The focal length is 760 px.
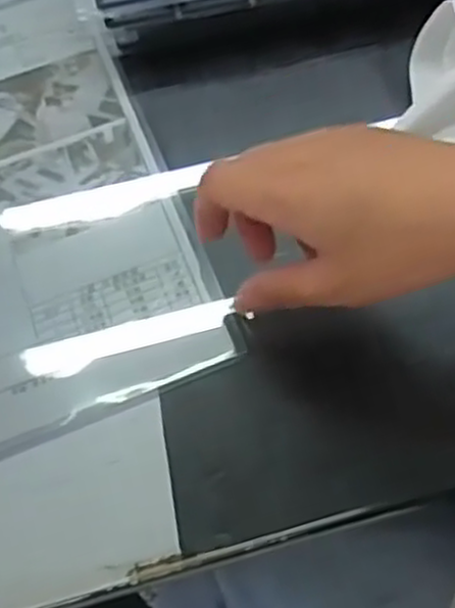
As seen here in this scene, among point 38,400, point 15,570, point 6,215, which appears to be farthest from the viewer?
point 6,215

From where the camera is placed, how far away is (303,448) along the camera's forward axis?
0.394 meters

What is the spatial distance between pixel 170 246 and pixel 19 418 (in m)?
0.124

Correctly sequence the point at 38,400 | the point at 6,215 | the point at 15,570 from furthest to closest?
the point at 6,215 > the point at 38,400 > the point at 15,570

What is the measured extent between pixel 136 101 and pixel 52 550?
0.902 ft

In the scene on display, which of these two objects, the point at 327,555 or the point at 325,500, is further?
the point at 327,555

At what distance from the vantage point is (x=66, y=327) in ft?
1.401

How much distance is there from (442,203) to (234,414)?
169 mm

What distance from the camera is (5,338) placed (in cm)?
42.8

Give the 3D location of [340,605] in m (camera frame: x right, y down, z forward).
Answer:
(0.067, 0.177, 0.440)

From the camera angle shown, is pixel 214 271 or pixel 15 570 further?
pixel 214 271

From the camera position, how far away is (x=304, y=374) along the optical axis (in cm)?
40.5

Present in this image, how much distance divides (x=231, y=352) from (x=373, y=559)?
0.510 ft

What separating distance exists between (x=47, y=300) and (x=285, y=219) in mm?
184

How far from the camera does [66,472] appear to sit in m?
0.392

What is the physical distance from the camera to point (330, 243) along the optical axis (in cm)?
30.0

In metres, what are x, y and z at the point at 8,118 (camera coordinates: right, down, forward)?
(-0.137, -0.117, 0.499)

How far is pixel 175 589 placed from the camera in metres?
0.462

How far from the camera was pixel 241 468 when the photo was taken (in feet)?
1.252

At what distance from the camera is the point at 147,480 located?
0.384 metres

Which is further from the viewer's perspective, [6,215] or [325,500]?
[6,215]

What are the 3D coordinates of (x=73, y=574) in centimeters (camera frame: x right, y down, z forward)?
(-7.2, 12.9, 36.9)

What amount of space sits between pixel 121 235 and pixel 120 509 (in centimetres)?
15.7
